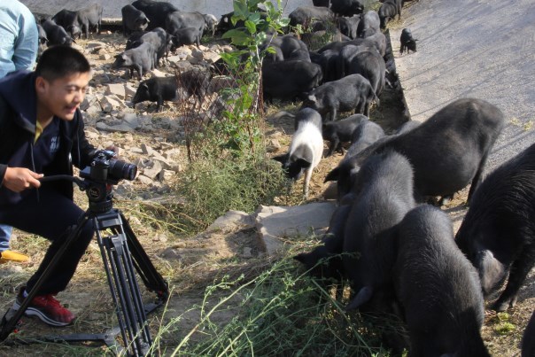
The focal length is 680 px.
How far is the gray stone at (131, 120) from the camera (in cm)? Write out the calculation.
Endpoints: (123, 120), (139, 120)
Physical span ~ 24.4 cm
Apparent span = 139 - 123 = 16 px
Distance = focal length * physical span / apparent span = 680 * 24.4 / 16 = 1037.0 cm
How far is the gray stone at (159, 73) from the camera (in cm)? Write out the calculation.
Endpoints: (151, 72), (167, 73)
Physical span ~ 35.4 cm
Apparent span = sqrt((167 - 151)**2 + (73 - 72)**2) = 16 px
Distance = focal length * physical span / apparent span = 680 * 35.4 / 16 = 1504.5 cm
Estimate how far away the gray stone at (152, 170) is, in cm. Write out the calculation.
Endpoints: (143, 175), (159, 161)
Physical span ~ 25.4 cm
Apparent span = sqrt((159 - 143)**2 + (175 - 161)**2) = 21 px
Distance = focal length * physical span / apparent span = 680 * 25.4 / 21 = 822.5 cm
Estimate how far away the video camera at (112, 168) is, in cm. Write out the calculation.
Endpoints: (82, 169), (136, 177)
Physical span ~ 28.6 cm
Apparent span = sqrt((136 - 82)**2 + (177 - 169)**2) = 55 px
Distance = focal length * physical span / apparent span = 680 * 28.6 / 55 = 353.6 cm
